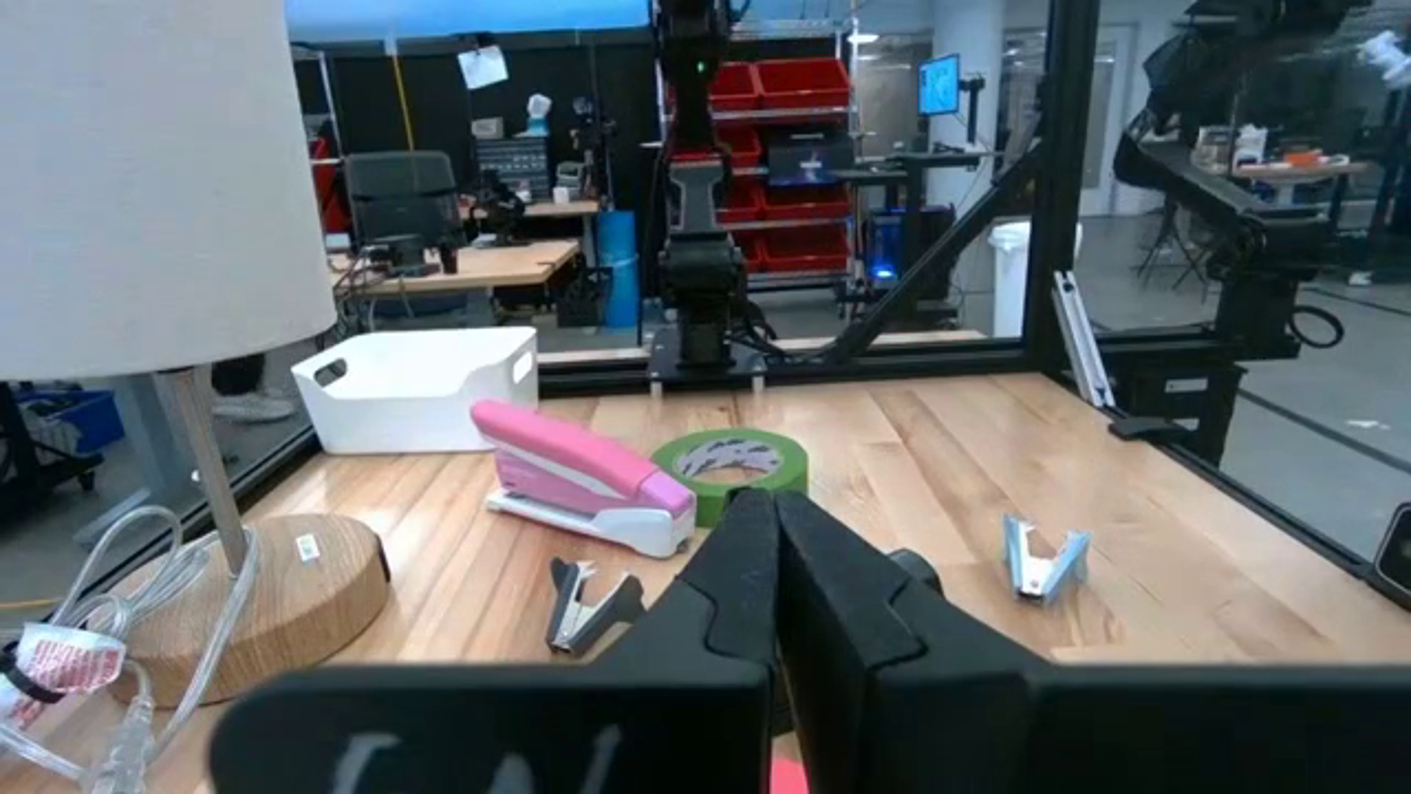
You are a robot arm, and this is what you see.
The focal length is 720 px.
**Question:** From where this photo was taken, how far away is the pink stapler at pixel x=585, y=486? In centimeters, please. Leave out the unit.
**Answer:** 47.3

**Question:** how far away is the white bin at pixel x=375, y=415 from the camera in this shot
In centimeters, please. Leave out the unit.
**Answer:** 61.3

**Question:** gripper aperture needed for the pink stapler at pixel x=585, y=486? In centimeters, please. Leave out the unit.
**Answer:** 6.6

